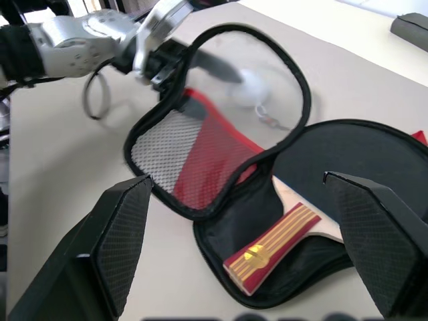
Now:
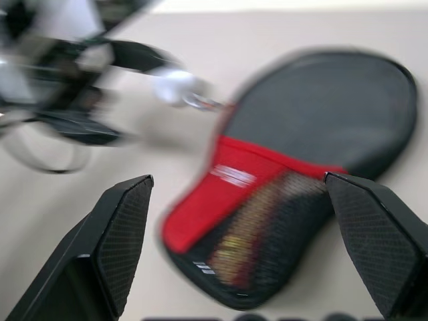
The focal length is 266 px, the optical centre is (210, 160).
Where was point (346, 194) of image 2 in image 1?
on the gripper
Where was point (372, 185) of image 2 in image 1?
on the gripper
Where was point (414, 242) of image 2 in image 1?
on the gripper
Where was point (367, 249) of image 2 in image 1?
on the gripper
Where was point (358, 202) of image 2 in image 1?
on the gripper
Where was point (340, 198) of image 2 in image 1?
on the gripper
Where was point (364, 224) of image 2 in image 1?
on the gripper
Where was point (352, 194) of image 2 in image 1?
on the gripper
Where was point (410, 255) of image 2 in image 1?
on the gripper
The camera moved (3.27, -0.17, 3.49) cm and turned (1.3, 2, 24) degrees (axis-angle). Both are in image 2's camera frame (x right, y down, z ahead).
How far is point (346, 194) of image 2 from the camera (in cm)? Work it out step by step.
Same point in image 1: it moves with the camera, so can't triangulate
Depth by eye: about 8.9 cm
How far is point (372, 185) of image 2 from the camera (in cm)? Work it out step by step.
Same point in image 1: it moves with the camera, so can't triangulate
Depth by eye: about 8.1 cm
